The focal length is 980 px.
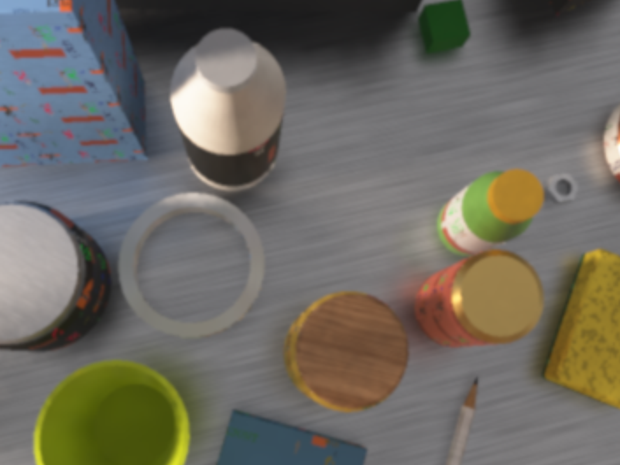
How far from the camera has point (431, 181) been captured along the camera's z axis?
688mm

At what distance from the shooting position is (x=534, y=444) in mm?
669

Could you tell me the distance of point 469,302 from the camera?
54.4cm

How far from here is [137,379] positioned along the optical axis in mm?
625

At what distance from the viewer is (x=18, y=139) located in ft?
1.957

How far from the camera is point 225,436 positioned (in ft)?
2.067

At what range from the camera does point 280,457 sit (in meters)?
0.630

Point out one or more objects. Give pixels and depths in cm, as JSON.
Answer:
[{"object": "jar", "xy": [21, 278], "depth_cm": 56.1}]

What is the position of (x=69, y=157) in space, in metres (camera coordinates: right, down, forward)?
(-0.159, -0.050, 0.654)

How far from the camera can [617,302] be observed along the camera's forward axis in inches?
25.55
